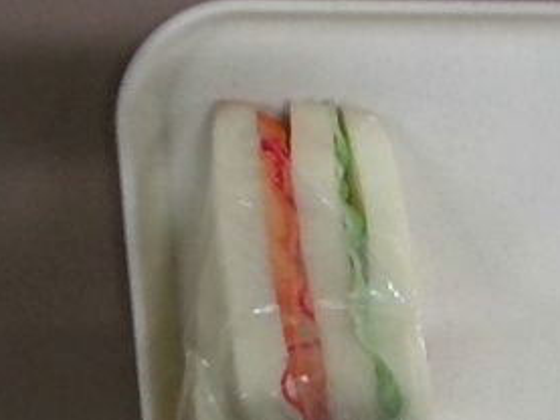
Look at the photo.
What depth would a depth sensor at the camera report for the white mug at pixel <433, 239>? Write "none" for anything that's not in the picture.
none
